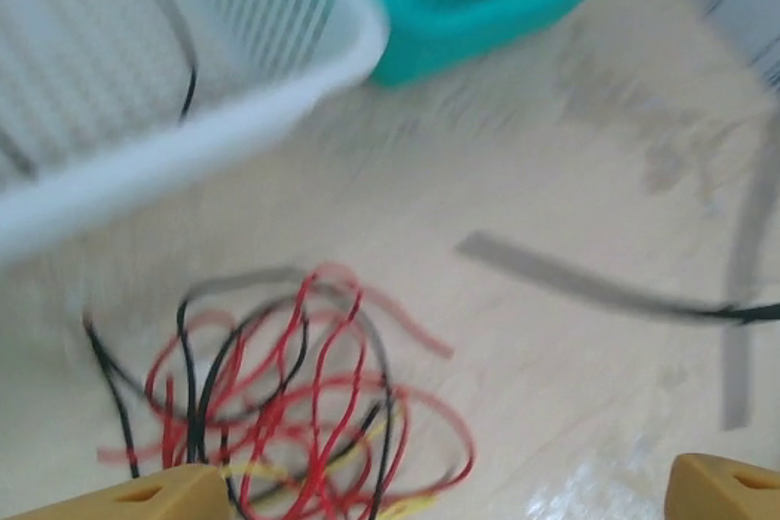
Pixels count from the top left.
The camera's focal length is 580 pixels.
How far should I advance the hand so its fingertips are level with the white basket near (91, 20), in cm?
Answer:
31.5 centimetres
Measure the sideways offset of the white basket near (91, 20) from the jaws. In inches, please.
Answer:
8.5 inches left
